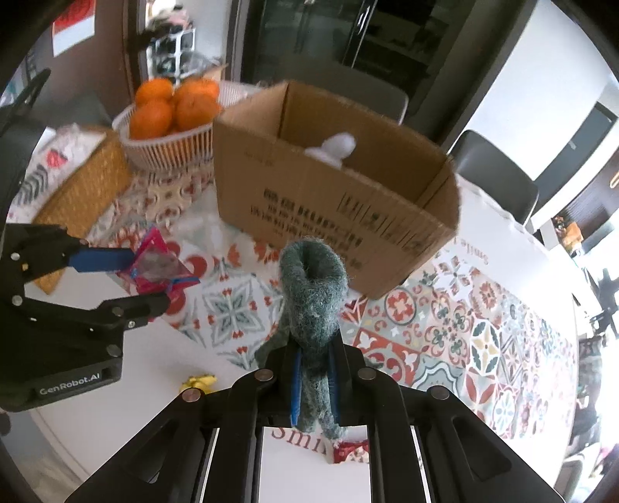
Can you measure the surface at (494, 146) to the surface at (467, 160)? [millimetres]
121
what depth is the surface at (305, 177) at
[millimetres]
182
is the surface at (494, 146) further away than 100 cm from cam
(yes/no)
No.
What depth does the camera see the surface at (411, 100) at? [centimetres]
117.9
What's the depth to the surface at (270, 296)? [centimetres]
26.9
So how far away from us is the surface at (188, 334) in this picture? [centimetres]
22.9
